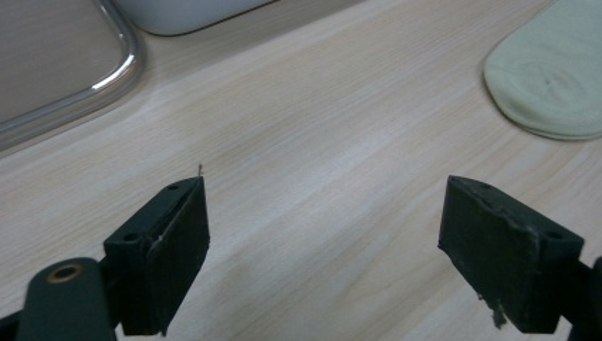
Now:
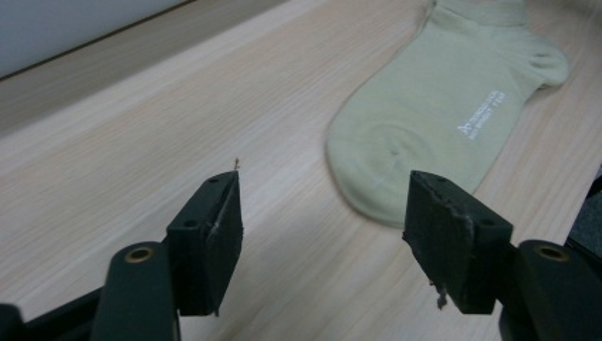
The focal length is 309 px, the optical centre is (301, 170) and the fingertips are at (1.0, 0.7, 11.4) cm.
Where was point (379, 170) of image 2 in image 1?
[534, 92]
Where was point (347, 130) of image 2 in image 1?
[501, 63]
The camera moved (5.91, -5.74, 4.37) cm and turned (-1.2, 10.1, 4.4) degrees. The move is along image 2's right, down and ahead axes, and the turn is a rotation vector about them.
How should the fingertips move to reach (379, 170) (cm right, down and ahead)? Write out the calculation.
In image 1: (534, 92)
Lens distortion: small
With the camera's turn undone = (534, 92) rotated by (1.2, -10.1, -4.4) degrees = (453, 80)
Parallax in y = 80 - 170 = -90 px
Pixels from centre = 80 - 170 = -90 px
Depth = (focal length * move down - pixels from centre * move ahead) / parallax = (309 * (-5.74) - (-90) * 4.37) / (-90) = (-1773.66 - (-393.3)) / (-90) = -1380.36 / (-90) = 15.3 cm
Right of the camera = (x - centre x) * depth / focal length = (379 - 301) * 15.3 / 309 = 3.9 cm
Down from the camera = (y - centre y) * depth / focal length = (170 - 170) * 15.3 / 309 = 0.0 cm
From the fingertips = (right, down, depth) - fingertips = (3.9, 0.0, 15.3) - (1.0, 0.7, 11.4) = (2.9, -0.7, 3.9) cm
Between the fingers? no
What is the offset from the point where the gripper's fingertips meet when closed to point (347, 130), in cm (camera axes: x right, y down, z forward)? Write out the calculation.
In image 1: (501, 63)
Lens distortion: small
With the camera's turn undone = (501, 63) rotated by (1.2, -10.1, -4.4) degrees = (424, 54)
Parallax in x = 424 - 347 = 77 px
Pixels from centre = 424 - 301 = 123 px
Depth = (focal length * move right - pixels from centre * move ahead) / parallax = (309 * 5.91 - 123 * 4.37) / 77 = (1826.19 - 537.51) / 77 = 1288.68 / 77 = 16.7 cm
Right of the camera = (x - centre x) * depth / focal length = (347 - 301) * 16.7 / 309 = 2.5 cm
Down from the camera = (y - centre y) * depth / focal length = (130 - 170) * 16.7 / 309 = -2.2 cm
From the fingertips = (right, down, depth) - fingertips = (2.5, -2.2, 16.7) - (1.0, 0.7, 11.4) = (1.5, -2.9, 5.3) cm
Between the fingers? no
